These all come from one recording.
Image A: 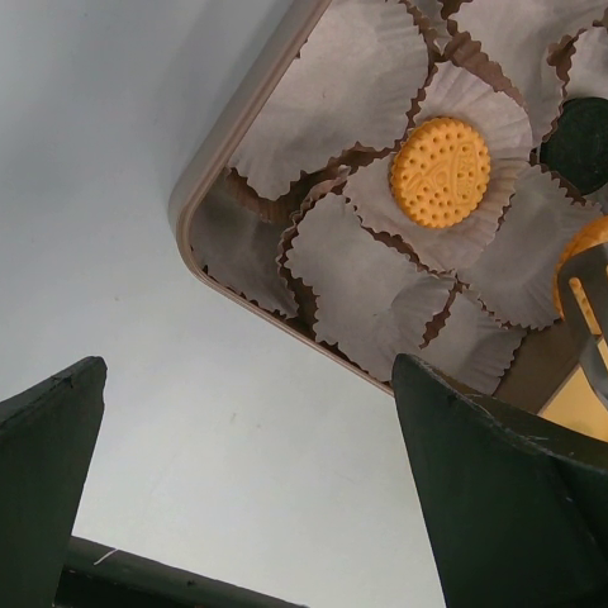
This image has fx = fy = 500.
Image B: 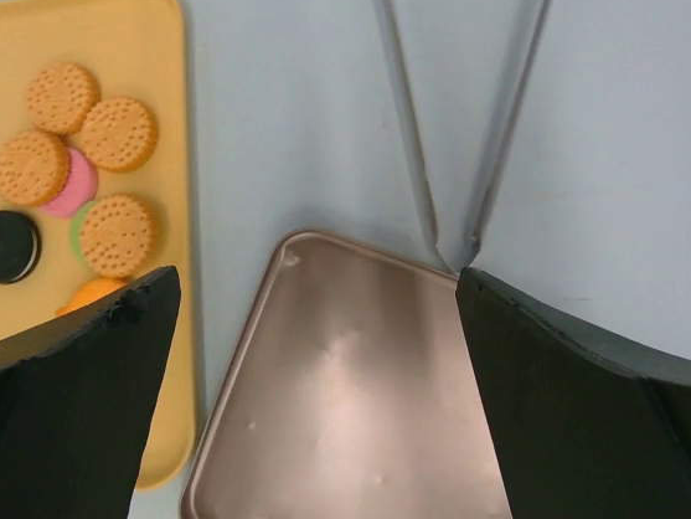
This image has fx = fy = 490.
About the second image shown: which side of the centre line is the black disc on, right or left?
left

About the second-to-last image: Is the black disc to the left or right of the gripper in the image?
right

